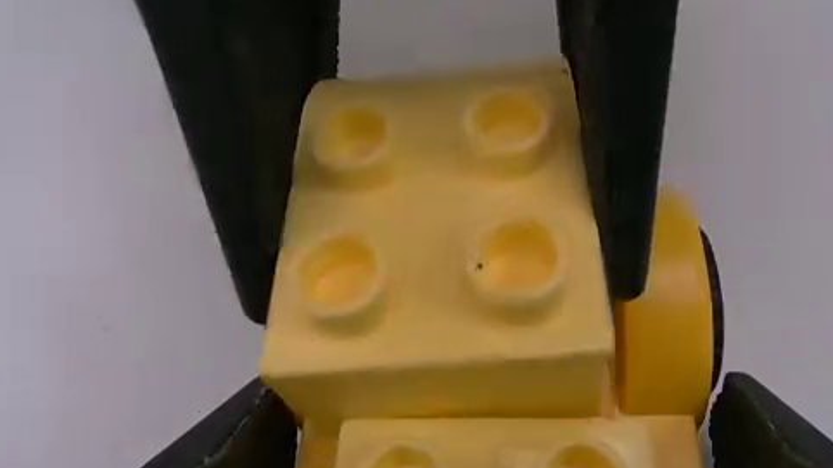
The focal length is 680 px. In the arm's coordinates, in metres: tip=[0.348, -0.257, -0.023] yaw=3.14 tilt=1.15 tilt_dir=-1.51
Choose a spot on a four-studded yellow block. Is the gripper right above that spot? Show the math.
Four-studded yellow block: at (436, 218)
Going straight down, the gripper lands at: (495, 415)
Gap right in the picture ~ 0.000 m
Gap up in the picture ~ 0.010 m
Picture right, in the arm's axes = (cos(yaw), sin(yaw)) = (cos(3.14), sin(3.14)) = (-1.000, 0.002)
Picture up, in the arm's axes = (-sin(yaw), cos(yaw)) = (-0.002, -1.000)
Move = gap right * picture right + gap up * picture up = 0.000 * (-1.000, 0.002) + 0.010 * (-0.002, -1.000) = (0.000, -0.010) m
Goal = tip + move = (0.348, -0.257) + (0.000, -0.010) = (0.348, -0.267) m
Length of the move = sqrt(0.000**2 + (-0.010)**2) = 0.010 m
Lined up (within 0.02 m)? 0.010 < 0.02, so yes
